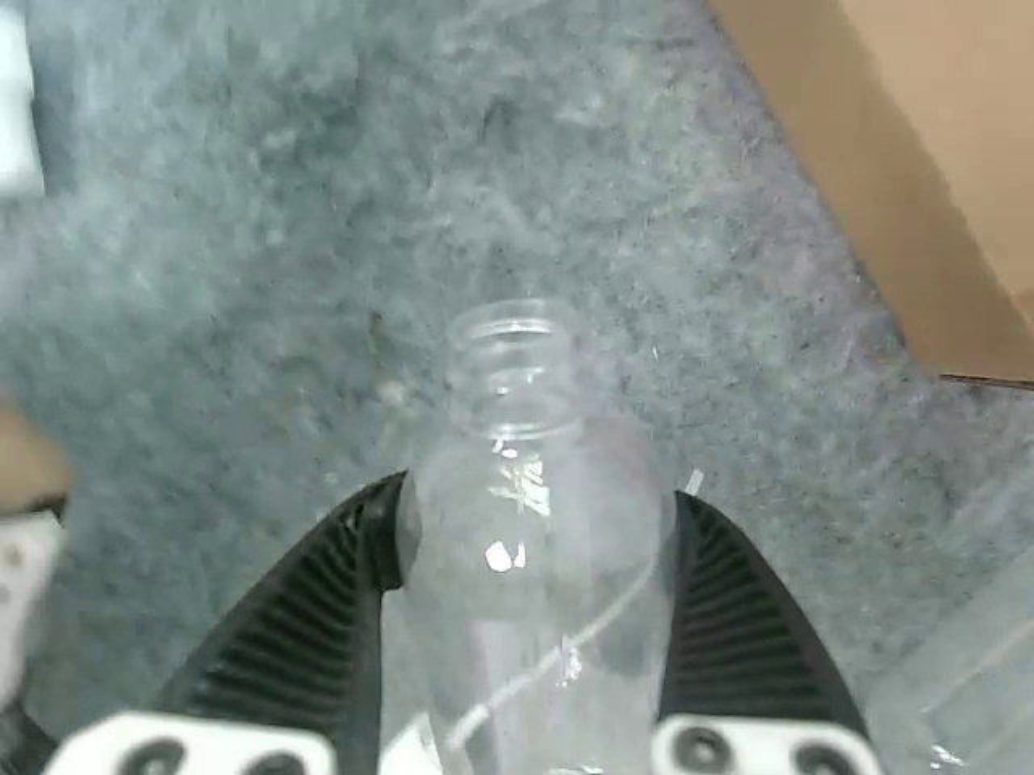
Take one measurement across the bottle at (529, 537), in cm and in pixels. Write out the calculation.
Real size ~ 4.5 cm
Edges: (398, 537), (669, 537)
Apparent size = 669 - 398 = 271 px
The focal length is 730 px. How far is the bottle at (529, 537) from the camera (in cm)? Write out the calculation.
Depth = focal length * real size / apparent size = 730 * 4.5 / 271 = 12.1 cm
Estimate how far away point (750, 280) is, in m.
0.208
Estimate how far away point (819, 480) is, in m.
0.214
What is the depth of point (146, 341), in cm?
20.4
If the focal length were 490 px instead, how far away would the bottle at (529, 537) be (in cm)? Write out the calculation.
Depth = focal length * real size / apparent size = 490 * 4.5 / 271 = 8.1 cm
